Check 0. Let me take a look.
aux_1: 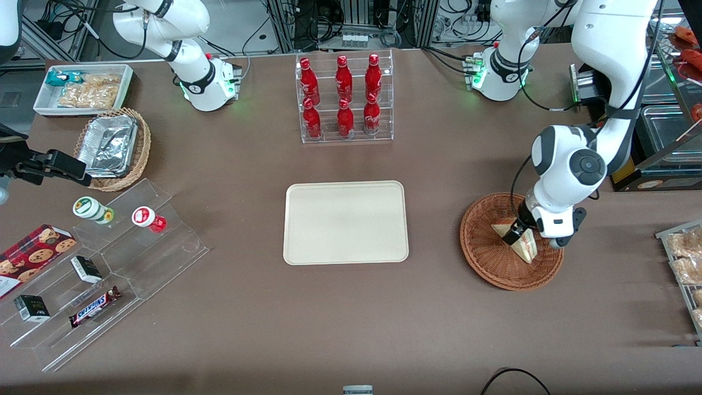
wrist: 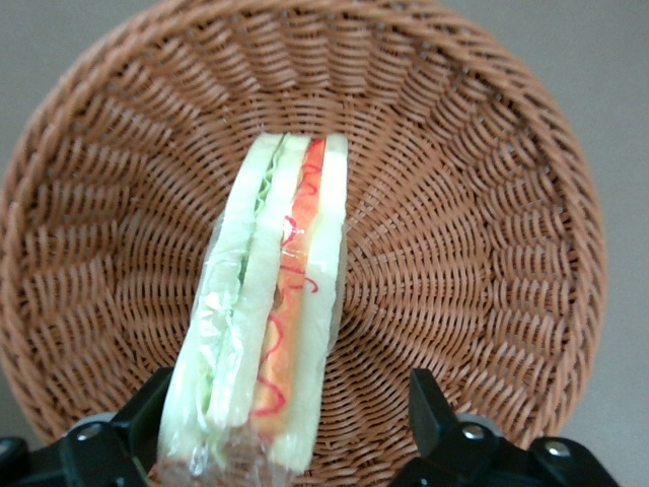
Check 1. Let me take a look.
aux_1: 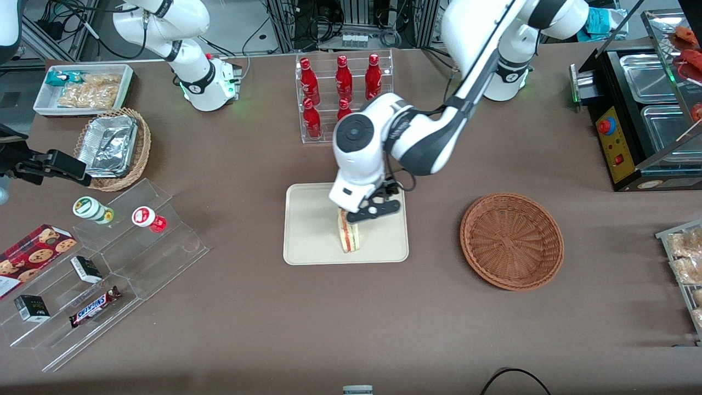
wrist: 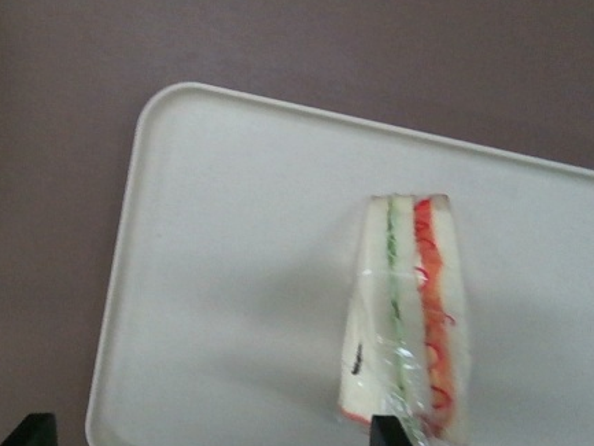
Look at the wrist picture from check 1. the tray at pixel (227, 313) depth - 0.342 m
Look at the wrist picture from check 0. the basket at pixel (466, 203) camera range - 0.235 m
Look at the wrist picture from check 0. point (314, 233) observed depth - 0.155 m
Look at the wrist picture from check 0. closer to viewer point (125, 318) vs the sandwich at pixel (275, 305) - the sandwich at pixel (275, 305)
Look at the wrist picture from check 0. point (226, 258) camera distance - 0.145 m
